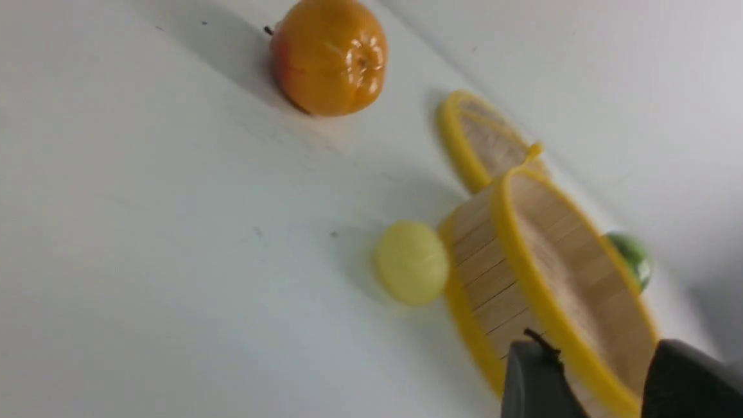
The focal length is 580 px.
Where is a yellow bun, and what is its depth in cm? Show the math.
Position in the image: (412, 262)
Endpoints: (389, 228), (435, 297)
Size in pixels = sqrt((435 - 389)**2 + (297 - 228)**2) = 83 px
True size ~ 5.1 cm
Distance = focal length * true size / size in pixels = 580 * 5.1 / 83 = 35.6 cm
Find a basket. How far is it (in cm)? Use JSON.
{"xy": [541, 278], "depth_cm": 37.0}
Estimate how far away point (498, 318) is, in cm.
38.1
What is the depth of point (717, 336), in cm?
111.4
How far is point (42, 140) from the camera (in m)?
0.238
